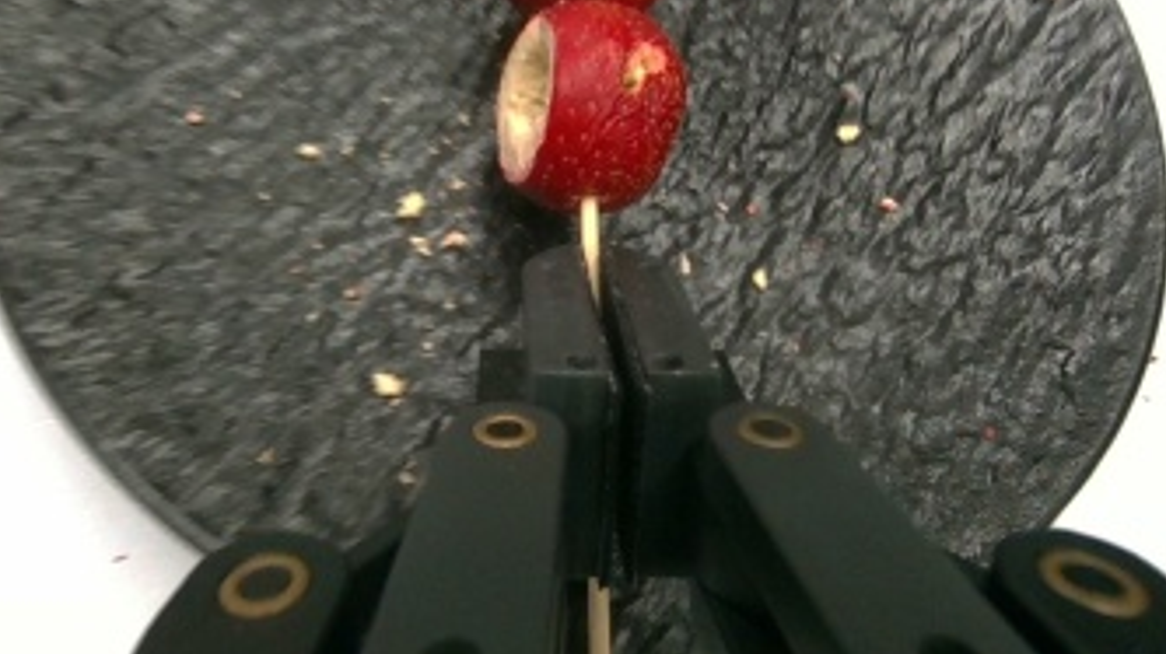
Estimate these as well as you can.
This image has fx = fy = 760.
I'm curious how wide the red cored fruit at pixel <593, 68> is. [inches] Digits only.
0.9
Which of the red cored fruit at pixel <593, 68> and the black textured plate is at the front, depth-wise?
red cored fruit
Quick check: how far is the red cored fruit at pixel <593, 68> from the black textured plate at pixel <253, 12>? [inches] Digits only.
3.0
